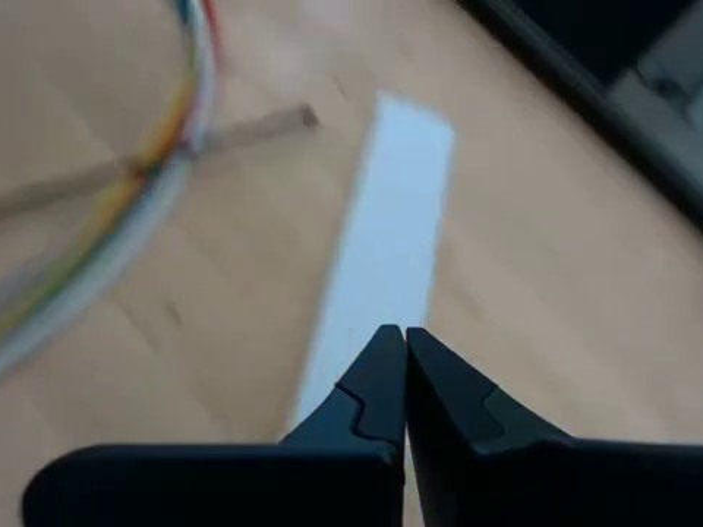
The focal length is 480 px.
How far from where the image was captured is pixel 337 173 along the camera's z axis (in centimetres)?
26.4

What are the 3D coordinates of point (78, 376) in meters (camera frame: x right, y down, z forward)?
(-0.106, 0.044, 0.182)

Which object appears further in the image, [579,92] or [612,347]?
[579,92]

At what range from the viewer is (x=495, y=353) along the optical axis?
0.244 meters

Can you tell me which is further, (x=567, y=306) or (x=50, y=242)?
(x=567, y=306)

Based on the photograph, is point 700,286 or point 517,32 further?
point 517,32

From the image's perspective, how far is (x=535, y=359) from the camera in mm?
250

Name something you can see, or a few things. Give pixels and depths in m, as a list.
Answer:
- white strip (384, 251): 0.245 m

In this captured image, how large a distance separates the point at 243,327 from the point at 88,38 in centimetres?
18.2

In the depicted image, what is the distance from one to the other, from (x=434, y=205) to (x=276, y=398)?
0.140 m

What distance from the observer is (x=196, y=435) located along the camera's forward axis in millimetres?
186

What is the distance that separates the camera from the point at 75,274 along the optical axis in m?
0.198

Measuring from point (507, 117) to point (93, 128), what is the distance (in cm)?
26.0

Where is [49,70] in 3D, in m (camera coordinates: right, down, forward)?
(-0.153, -0.097, 0.237)

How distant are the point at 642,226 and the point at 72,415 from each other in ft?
1.154

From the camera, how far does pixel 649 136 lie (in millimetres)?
356

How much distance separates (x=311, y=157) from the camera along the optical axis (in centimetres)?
26.3

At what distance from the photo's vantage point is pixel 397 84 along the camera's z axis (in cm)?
31.1
